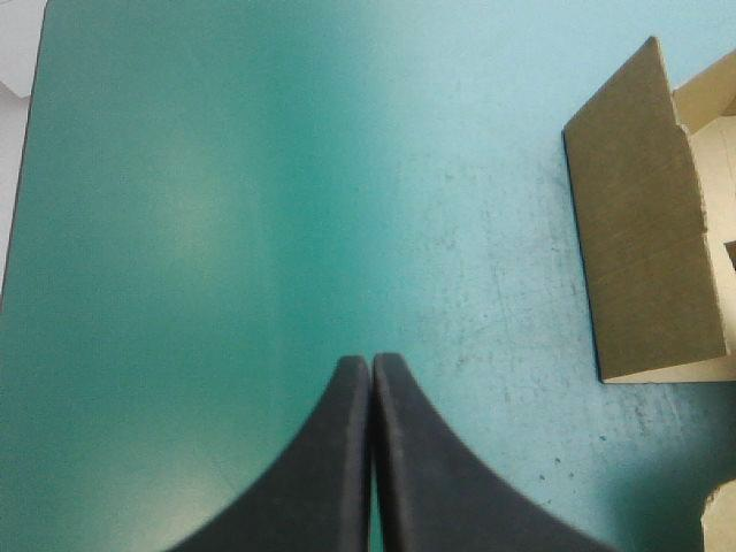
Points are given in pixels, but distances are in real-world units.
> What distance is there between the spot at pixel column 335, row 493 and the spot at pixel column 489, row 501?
about 1.8 centimeters
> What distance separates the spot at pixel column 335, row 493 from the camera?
about 7.0 centimeters
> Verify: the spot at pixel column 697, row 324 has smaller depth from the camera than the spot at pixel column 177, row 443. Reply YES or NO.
YES
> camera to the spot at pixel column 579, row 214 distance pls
about 39.8 centimeters
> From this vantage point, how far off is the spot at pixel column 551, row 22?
about 46.1 centimeters
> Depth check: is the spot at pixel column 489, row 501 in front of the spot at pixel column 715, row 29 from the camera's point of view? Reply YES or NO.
YES
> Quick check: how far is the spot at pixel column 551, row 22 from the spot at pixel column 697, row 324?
about 28.9 centimeters
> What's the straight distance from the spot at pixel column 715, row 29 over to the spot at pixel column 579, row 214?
about 19.6 centimeters
